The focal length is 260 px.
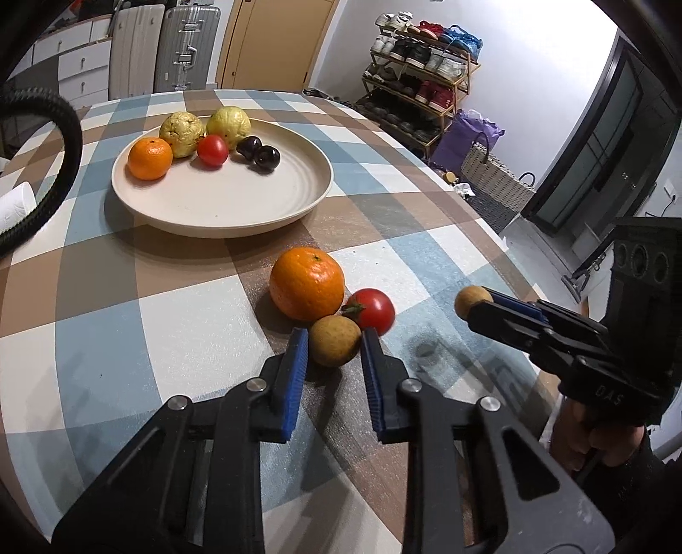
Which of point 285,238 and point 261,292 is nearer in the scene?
point 261,292

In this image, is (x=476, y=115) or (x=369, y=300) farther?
(x=476, y=115)

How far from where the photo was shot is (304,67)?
237.3 cm

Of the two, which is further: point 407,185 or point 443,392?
point 407,185

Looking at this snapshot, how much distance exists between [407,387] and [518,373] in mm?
225

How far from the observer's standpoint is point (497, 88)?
1.25 metres

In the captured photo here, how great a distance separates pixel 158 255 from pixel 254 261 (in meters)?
0.08

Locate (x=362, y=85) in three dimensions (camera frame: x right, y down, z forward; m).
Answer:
(0.280, -1.832, 2.148)

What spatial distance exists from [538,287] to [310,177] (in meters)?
0.40

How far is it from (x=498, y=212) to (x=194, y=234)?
135.2cm

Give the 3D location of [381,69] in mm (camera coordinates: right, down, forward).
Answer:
(361, -1523, 1564)

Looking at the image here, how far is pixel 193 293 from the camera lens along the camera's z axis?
16.1cm

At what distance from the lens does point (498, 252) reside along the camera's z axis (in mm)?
355

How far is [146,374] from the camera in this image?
116 millimetres

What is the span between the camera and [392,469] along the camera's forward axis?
0.410 feet

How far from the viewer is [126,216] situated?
179 millimetres

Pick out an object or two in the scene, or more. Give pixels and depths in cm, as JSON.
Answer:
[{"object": "checked cloth", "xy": [128, 307], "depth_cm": 13.6}, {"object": "longan", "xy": [333, 345], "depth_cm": 13.8}, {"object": "tomato", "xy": [372, 307], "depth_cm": 16.2}]

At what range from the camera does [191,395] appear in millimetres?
121
